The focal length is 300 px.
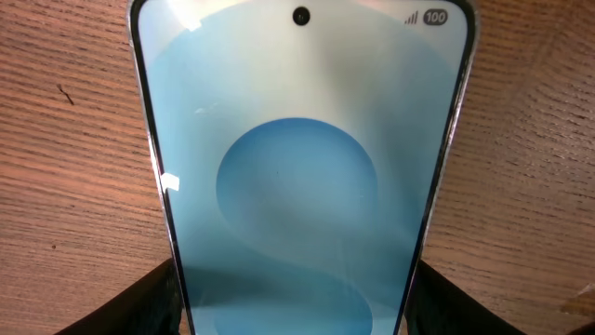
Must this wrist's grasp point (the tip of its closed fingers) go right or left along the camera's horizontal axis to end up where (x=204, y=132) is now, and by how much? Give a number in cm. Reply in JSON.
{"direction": "left", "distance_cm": 2.1}

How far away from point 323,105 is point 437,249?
0.08 meters

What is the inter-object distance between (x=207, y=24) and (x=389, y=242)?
7.0cm

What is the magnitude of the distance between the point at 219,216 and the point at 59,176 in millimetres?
68

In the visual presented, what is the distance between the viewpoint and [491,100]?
9.3 cm

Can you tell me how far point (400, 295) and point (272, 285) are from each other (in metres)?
0.04

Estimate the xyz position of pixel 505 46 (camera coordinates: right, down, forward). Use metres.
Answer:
(0.060, -0.035, 0.086)

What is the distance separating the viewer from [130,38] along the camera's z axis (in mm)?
87

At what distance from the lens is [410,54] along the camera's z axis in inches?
2.55

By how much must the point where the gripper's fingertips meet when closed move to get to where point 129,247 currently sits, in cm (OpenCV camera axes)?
(-6.5, -0.3, 2.2)

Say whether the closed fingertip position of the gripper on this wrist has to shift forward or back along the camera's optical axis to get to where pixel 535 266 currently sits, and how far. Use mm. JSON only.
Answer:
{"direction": "forward", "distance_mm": 23}

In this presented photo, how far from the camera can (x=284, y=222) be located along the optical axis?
82 mm

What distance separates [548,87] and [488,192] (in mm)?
37

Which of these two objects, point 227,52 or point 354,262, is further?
point 354,262

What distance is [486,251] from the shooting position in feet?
0.38

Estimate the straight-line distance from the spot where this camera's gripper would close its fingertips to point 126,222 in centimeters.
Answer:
6.7

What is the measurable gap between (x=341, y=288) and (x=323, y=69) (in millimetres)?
62

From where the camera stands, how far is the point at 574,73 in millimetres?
89

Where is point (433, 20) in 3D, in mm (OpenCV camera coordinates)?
(28, -31, 62)

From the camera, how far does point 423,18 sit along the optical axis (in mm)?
62

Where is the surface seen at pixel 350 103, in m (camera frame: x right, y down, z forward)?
(0.012, -0.015, 0.069)

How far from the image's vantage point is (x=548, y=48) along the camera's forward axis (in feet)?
0.28

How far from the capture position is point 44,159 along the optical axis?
0.10 metres
